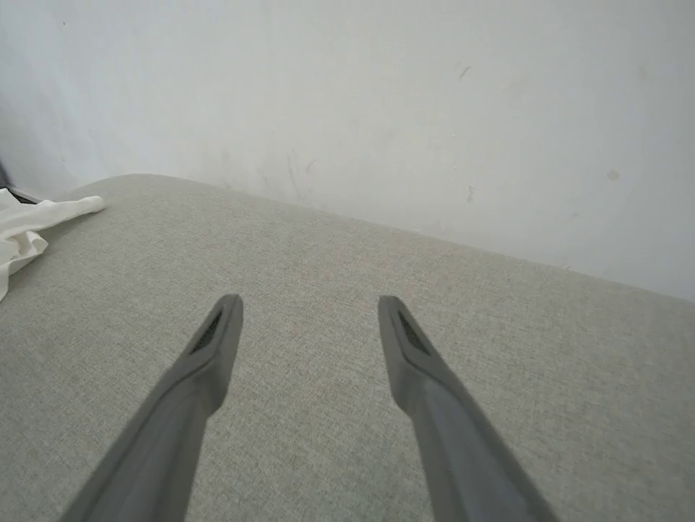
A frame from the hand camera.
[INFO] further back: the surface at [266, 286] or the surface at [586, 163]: surface at [586, 163]
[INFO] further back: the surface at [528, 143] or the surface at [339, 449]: surface at [528, 143]
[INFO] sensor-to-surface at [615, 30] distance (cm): 29.5
